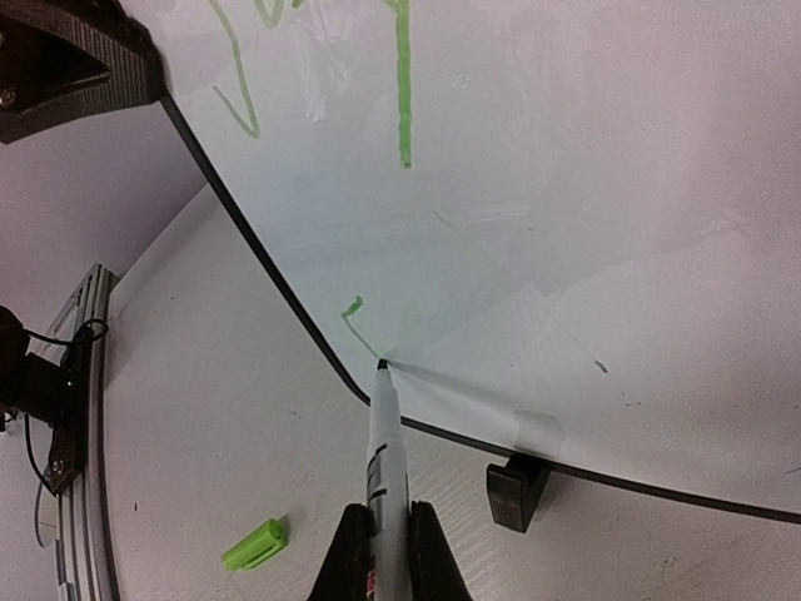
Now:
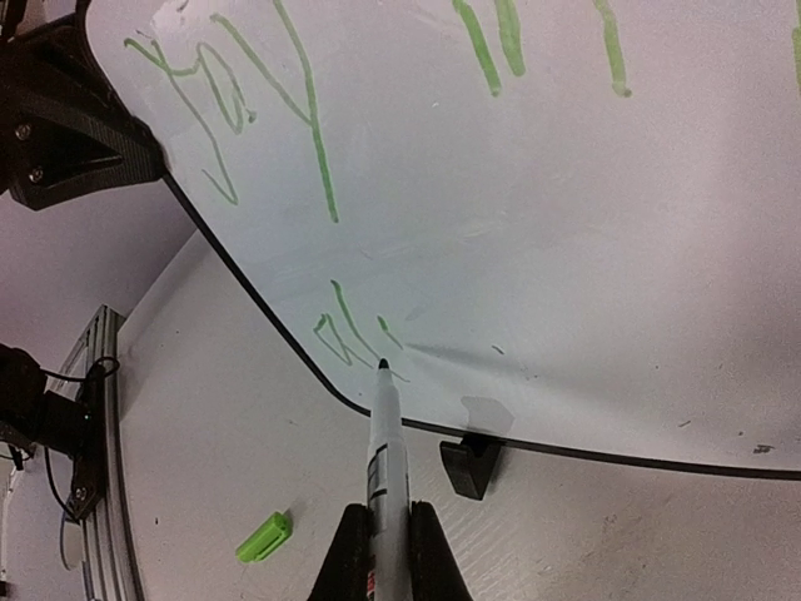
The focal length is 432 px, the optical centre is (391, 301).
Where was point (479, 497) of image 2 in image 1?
[524, 529]
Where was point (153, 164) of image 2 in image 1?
[149, 81]
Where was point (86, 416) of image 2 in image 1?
[70, 382]
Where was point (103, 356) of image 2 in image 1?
[92, 318]
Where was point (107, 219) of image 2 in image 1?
[106, 172]
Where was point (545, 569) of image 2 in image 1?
out of view
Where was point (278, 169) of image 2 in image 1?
[331, 82]
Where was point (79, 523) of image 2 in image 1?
[55, 497]
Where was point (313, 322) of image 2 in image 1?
[344, 305]
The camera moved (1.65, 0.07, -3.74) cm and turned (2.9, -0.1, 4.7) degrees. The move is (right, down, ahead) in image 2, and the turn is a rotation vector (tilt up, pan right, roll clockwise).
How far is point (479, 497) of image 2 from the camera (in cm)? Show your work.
Same point in image 1: (524, 529)
Lens distortion: too large to triangulate
Depth ≈ 16.8 cm
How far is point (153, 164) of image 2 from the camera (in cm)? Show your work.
Same point in image 1: (149, 81)
Lens distortion: too large to triangulate
Depth ≈ 12.8 cm
